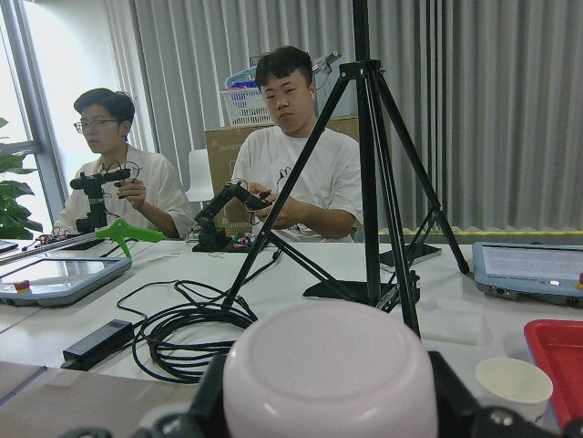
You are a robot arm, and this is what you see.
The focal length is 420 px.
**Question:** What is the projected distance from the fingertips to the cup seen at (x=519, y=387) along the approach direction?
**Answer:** Something like 25.1 centimeters.

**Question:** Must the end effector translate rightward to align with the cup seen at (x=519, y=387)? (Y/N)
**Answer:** Y

